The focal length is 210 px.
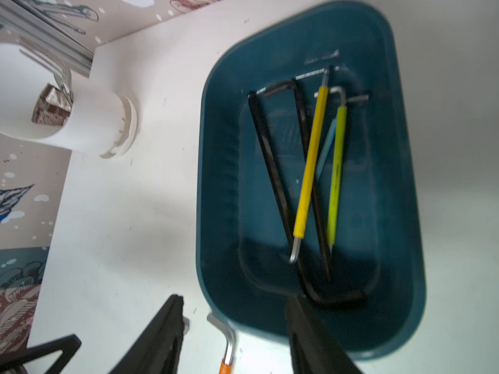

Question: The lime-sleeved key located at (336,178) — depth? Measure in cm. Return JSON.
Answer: {"value_cm": 20.8}

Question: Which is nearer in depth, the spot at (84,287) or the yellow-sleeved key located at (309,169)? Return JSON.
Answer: {"value": "yellow-sleeved key located at (309,169)"}

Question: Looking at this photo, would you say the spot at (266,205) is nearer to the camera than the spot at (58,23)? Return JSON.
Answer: {"value": true}

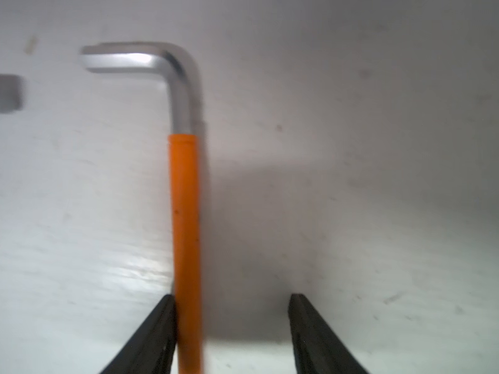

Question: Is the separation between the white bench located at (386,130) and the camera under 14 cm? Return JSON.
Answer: {"value": true}

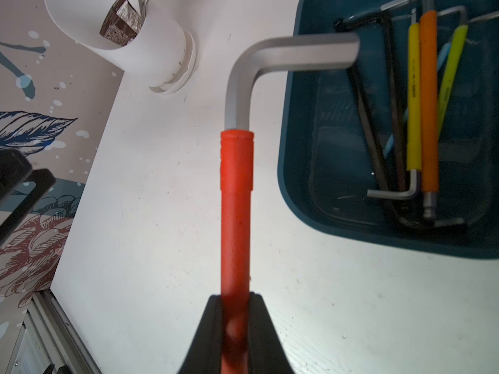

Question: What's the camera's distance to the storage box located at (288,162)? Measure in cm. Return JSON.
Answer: {"value_cm": 19.7}

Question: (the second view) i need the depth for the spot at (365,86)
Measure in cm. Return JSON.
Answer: {"value_cm": 9.1}

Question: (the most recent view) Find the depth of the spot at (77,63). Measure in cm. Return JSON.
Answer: {"value_cm": 42.2}

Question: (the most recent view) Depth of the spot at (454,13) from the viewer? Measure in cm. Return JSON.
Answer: {"value_cm": 20.9}

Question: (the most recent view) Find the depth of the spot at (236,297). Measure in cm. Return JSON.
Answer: {"value_cm": 7.7}

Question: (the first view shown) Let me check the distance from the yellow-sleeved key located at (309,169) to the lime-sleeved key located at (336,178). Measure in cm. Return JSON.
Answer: {"value_cm": 2.5}

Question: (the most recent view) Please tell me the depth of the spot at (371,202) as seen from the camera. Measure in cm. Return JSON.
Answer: {"value_cm": 21.0}

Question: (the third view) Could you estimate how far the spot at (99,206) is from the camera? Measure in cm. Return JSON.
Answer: {"value_cm": 39.8}

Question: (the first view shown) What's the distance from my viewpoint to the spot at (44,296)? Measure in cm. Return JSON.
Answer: {"value_cm": 41.1}

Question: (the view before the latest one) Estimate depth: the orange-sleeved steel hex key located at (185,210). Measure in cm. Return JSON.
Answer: {"value_cm": 7.9}

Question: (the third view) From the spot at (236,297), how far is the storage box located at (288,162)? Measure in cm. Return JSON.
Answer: {"value_cm": 14.0}

